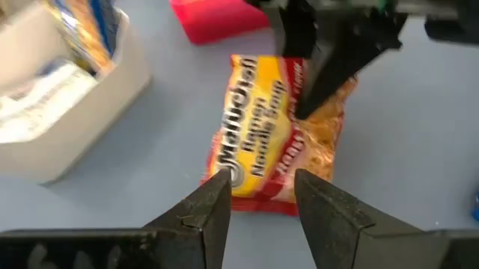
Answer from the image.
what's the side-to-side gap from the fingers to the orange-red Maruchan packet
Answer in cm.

0.8 centimeters to the right

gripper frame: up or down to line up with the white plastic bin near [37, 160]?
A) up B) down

B)

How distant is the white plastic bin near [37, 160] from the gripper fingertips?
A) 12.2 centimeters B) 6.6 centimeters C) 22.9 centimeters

C)

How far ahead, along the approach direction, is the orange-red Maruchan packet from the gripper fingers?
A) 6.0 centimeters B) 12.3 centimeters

A)

